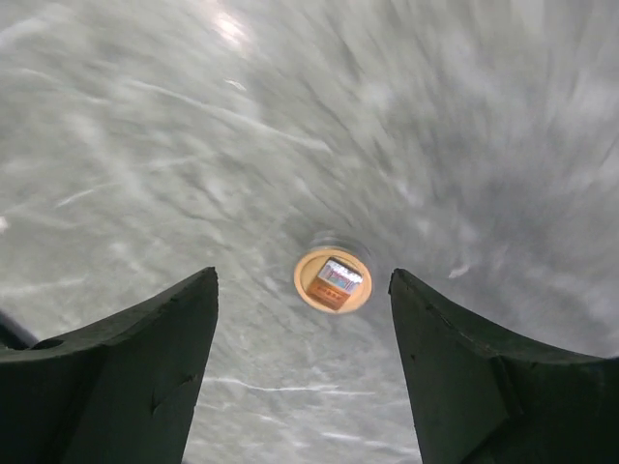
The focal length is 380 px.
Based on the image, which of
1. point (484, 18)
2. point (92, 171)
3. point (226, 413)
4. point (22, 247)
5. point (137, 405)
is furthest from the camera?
point (226, 413)

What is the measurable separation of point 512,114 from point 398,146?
0.140ft

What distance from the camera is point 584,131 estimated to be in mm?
138

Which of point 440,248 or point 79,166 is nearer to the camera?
point 440,248

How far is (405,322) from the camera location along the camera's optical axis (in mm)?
123

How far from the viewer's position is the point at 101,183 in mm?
196

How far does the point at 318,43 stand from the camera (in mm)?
143

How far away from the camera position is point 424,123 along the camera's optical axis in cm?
14.9

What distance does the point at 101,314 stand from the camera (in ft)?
0.811

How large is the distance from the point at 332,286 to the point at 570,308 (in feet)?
0.360

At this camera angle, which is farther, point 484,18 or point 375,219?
point 375,219

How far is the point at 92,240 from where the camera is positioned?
21.7 centimetres

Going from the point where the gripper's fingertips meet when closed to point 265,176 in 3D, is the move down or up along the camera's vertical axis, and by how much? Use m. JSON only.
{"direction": "up", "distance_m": 0.043}

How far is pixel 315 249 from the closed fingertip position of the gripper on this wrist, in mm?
32

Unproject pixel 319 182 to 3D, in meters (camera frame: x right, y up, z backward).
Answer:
(0.001, 0.021, -0.170)

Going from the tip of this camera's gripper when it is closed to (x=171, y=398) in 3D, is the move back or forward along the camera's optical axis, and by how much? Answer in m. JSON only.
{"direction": "back", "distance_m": 0.047}

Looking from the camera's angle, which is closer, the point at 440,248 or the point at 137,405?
the point at 137,405

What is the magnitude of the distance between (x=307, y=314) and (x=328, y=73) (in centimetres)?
12.4

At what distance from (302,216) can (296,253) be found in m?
0.022

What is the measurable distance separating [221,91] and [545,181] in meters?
0.137

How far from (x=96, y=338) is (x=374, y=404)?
192mm

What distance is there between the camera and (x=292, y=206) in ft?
0.586

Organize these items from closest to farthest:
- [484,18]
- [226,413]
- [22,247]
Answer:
1. [484,18]
2. [22,247]
3. [226,413]

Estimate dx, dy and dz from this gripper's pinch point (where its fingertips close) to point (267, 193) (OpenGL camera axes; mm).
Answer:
(-18, 35, -29)

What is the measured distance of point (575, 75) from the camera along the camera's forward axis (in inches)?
5.13

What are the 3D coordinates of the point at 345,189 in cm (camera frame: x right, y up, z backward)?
(1.3, 1.8, -16.9)

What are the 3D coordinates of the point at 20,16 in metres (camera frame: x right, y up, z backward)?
(-0.128, 0.092, -0.163)
